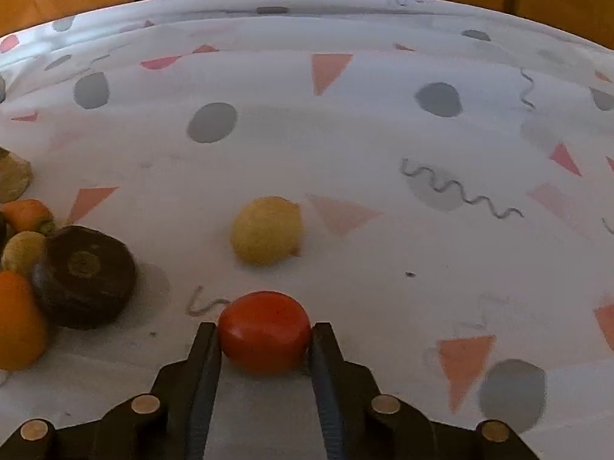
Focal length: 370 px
Given a 4cm finger opening, is the small red tomato located at 263,329 too wide? Format: JSON -> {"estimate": false}
Which side is the small yellow ball-shaped fruit located at 266,230 on compared to the pale yellow fruit located at 23,249 in the image, right or left? Format: JSON -> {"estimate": "right"}
What horizontal direction, left or right, takes the cloth located at 530,246 to the small yellow ball-shaped fruit located at 266,230 in this picture? Format: JSON -> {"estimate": "left"}
Left or right: which way does the small red tomato located at 263,329 travel to reach the cloth located at 530,246 in this shot? Format: JSON -> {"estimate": "right"}
Measured from the pale yellow fruit located at 23,249, is the small red tomato located at 263,329 up or down in the camera frame? Format: JSON -> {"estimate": "down"}
To put the small red tomato located at 263,329 at the cloth located at 530,246, which way in the frame must it move? Answer with up or down. Format: JSON -> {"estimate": "up"}
